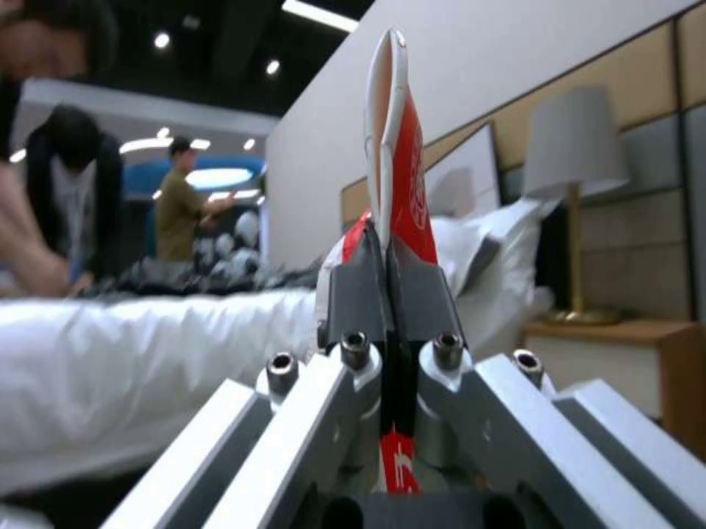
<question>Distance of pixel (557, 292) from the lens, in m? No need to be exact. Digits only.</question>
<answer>1.29</answer>
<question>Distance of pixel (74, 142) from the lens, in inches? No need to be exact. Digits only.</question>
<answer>62</answer>
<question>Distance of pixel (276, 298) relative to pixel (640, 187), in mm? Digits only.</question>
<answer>1124</answer>
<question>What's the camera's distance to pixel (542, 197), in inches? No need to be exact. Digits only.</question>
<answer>49</answer>
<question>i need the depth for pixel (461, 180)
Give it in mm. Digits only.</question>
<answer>1675</answer>
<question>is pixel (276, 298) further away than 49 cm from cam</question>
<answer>yep</answer>
